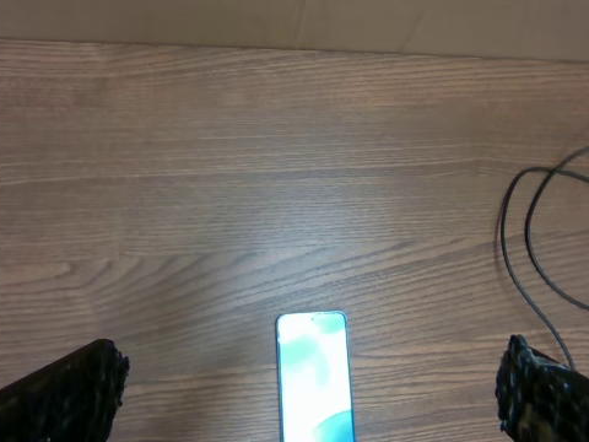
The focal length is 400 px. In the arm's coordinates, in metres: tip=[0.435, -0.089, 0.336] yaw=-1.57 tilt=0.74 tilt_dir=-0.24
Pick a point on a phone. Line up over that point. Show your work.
Phone: at (313, 364)
Where the gripper would land: (244, 333)
Error right in the image ≈ 0.074 m
Error up in the image ≈ -0.031 m
Image right, in the arm's axes = (cos(yaw), sin(yaw)) = (cos(-1.57), sin(-1.57)) = (0.001, -1.000)
Image up, in the arm's axes = (-sin(yaw), cos(yaw)) = (1.000, 0.001)
Move = error right * image right + error up * image up = 0.074 * (0.001, -1.000) + (-0.031) * (1.000, 0.001) = (-0.031, -0.074) m
New position = tip + move = (0.435, -0.089) + (-0.031, -0.074) = (0.404, -0.163) m
Distance to move = sqrt((-0.031)^2 + (-0.074)^2) = 0.080 m
Lined up before the move (within 0.02 m)? 0.080 >= 0.02, so no
